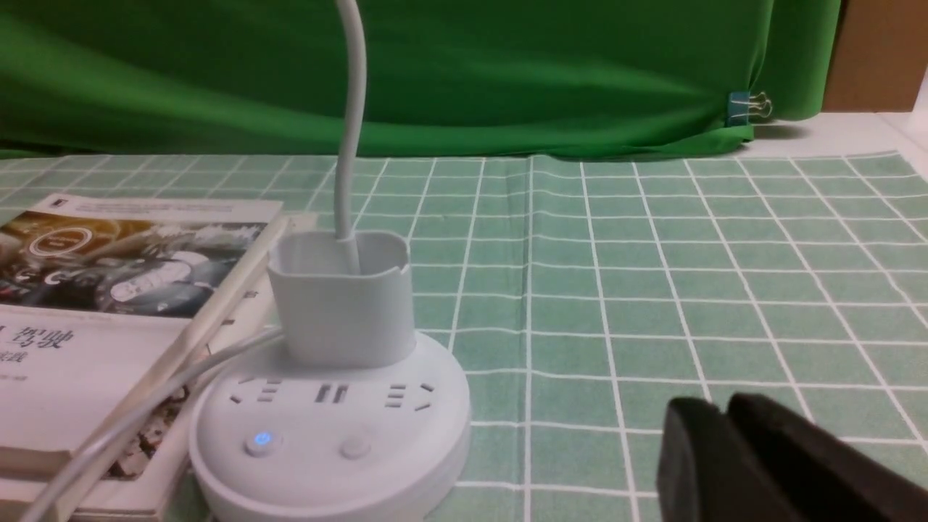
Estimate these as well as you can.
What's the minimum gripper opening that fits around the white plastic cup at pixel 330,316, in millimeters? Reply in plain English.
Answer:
Best guess: 68 millimeters.
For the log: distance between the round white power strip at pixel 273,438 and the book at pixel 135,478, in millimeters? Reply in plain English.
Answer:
About 73 millimeters, straight-line.
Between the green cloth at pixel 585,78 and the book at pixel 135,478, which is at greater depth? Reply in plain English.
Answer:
The farther one is the green cloth.
